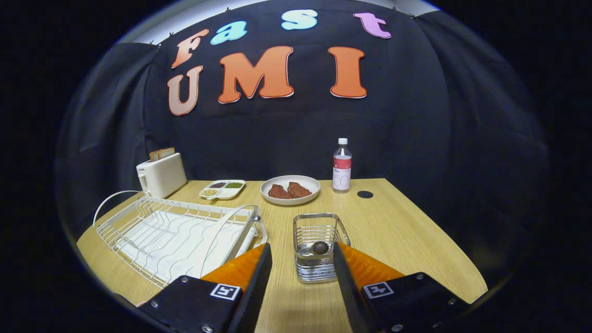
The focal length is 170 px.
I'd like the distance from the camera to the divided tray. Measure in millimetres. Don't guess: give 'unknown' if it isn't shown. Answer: That's 546 millimeters.
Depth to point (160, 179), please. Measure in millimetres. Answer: I'd say 459 millimeters.
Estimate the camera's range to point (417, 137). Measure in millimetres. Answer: The camera is 596 millimeters from point (417, 137).
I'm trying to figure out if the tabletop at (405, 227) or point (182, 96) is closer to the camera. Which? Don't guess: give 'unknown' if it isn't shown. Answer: The nearer one is the tabletop at (405, 227).
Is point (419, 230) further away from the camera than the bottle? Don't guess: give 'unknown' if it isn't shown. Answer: Nope
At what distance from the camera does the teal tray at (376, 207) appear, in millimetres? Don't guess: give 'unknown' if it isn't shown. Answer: unknown
